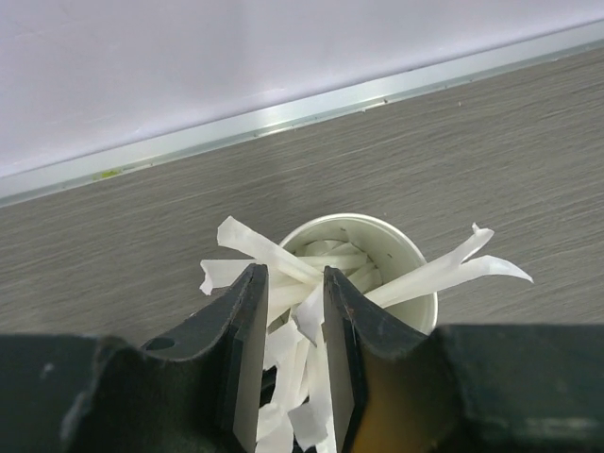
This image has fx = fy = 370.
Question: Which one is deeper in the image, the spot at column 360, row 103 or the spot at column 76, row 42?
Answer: spot at column 360, row 103

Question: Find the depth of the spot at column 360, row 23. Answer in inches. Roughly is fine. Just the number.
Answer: 13

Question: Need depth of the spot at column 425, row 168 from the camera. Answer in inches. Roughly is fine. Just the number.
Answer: 15

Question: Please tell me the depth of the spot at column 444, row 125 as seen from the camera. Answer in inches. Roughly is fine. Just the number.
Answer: 15

